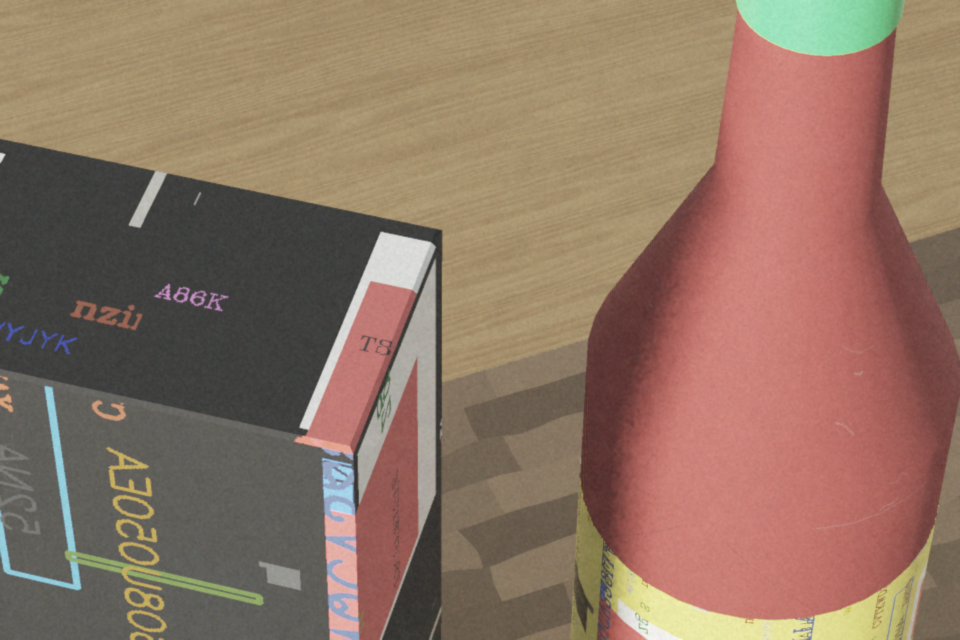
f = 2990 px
How far is the surface at 634,219 from where the picture was taken? -> 2218 mm
The surface at 862,623 — depth? -> 617 mm
How far from the surface at 953,221 is the surface at 446,608? -> 1478 mm
What's the camera's distance to the surface at 776,634? -> 611 mm
In this photo, does the surface at 446,608 lie less than 2000 mm from the point the shot was taken from? (Y/N) -> Y
